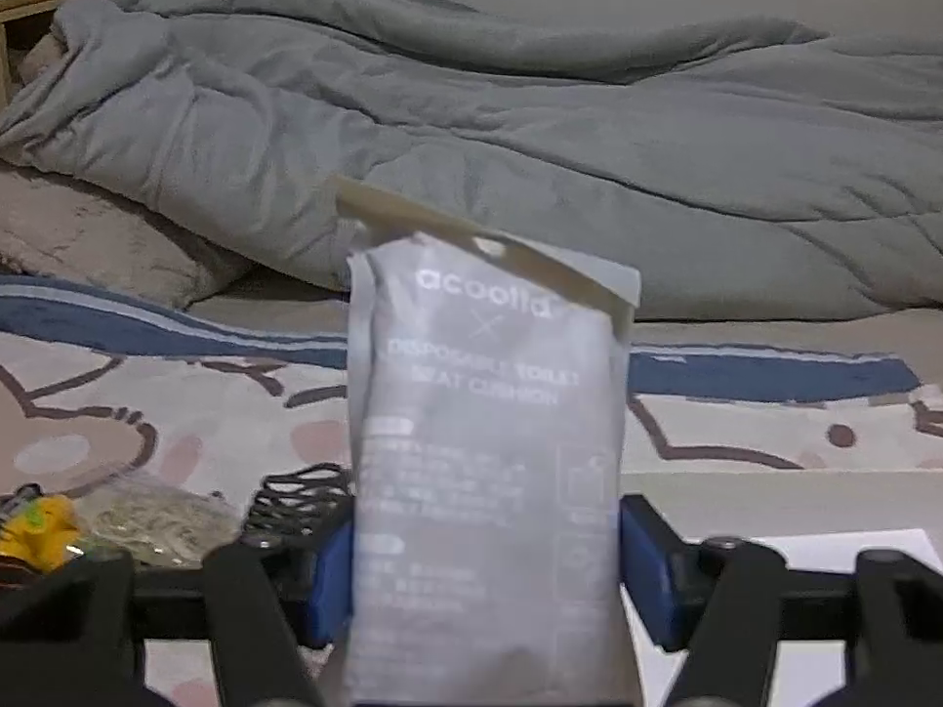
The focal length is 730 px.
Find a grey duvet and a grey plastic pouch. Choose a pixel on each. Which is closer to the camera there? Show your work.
Grey duvet: pixel (768, 166), depth ≈ 71.8 cm
Grey plastic pouch: pixel (486, 343), depth ≈ 13.3 cm
Compare the depths: 13.3 < 71.8
Answer: grey plastic pouch
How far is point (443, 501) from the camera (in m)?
0.120
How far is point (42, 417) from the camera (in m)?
0.506
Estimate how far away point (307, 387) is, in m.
0.544
